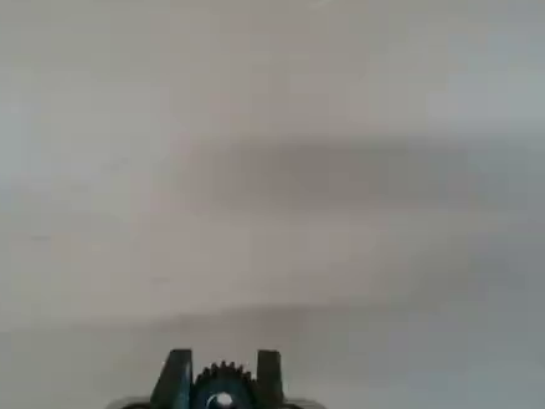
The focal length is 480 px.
point (83, 60) depth (from camera) - 20 centimeters.
point (319, 156) z-depth - 21 centimeters.
point (288, 124) distance from lens - 21 centimeters.
